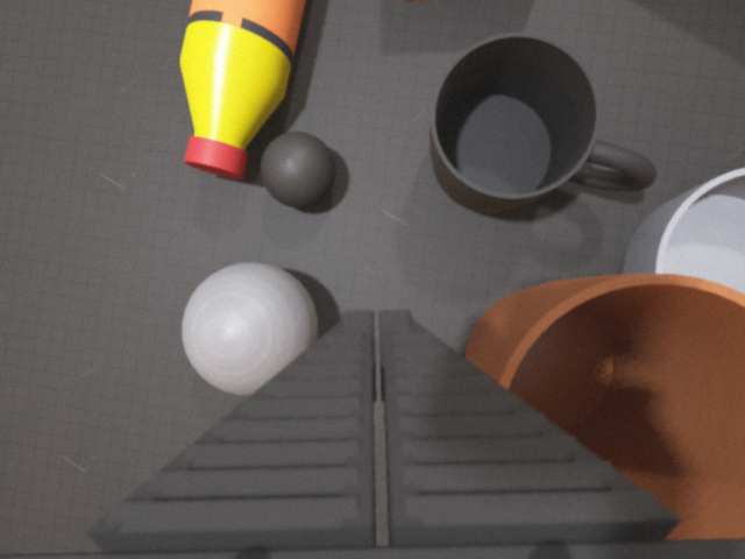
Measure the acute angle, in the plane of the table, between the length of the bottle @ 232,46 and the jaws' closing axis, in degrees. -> 76
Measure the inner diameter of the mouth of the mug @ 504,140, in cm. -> 6.7
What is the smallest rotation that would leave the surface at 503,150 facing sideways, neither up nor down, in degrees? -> 90
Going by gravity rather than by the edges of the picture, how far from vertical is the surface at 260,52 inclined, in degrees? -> 44
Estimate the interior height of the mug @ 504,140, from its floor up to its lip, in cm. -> 5.6
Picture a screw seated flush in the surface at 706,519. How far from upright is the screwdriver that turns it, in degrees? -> 89
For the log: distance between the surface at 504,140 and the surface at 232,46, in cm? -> 14.6
